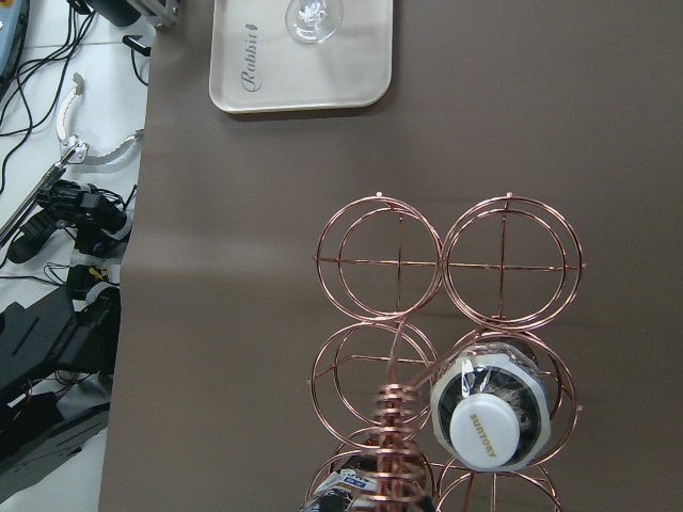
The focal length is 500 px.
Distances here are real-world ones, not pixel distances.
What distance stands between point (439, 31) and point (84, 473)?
2.444ft

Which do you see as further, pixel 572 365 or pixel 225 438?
pixel 225 438

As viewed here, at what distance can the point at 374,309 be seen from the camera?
0.528m

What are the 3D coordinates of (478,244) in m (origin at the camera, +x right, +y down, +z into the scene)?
(0.140, -0.014, 0.508)

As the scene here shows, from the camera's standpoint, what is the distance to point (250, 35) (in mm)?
597

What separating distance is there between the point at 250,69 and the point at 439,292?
34.4 centimetres

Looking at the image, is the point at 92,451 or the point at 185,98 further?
the point at 92,451

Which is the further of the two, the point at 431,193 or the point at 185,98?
the point at 185,98

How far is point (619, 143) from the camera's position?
19.02 inches

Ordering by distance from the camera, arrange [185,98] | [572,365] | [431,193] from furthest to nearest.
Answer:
1. [185,98]
2. [431,193]
3. [572,365]

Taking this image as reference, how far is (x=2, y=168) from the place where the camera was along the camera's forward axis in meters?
0.815

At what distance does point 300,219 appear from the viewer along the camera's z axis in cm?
56.0

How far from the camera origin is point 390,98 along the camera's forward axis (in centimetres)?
54.7

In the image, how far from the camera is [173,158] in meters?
0.609

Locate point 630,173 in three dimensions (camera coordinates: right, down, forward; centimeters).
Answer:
(27.8, -8.3, 47.8)

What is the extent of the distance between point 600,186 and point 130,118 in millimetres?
652

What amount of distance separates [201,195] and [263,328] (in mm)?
177

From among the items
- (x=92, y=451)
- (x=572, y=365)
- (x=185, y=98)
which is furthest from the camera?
(x=92, y=451)

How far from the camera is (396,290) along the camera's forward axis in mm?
525

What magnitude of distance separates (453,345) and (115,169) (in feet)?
1.849

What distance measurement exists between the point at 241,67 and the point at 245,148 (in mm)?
100

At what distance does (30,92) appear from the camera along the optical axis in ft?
2.684

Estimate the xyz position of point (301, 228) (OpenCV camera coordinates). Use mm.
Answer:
(-46, -34, 559)
